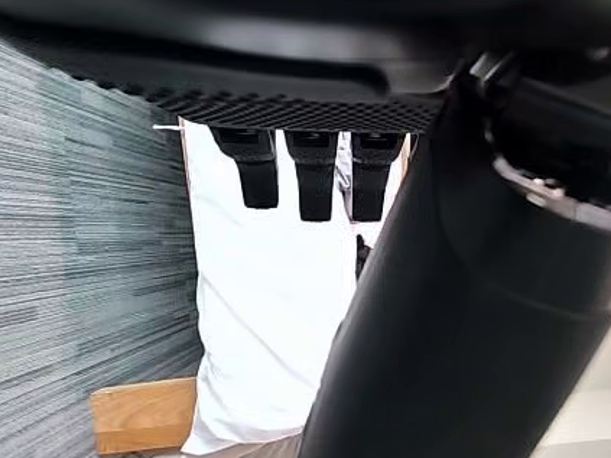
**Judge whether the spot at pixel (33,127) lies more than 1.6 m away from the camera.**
No.

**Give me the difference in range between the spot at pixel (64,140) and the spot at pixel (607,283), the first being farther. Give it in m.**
About 0.893 m further away.

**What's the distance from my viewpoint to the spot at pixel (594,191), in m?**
Roughly 0.059 m.

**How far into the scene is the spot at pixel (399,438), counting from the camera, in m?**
Roughly 0.076 m.

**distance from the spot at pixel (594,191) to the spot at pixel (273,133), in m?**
I get 0.089 m.

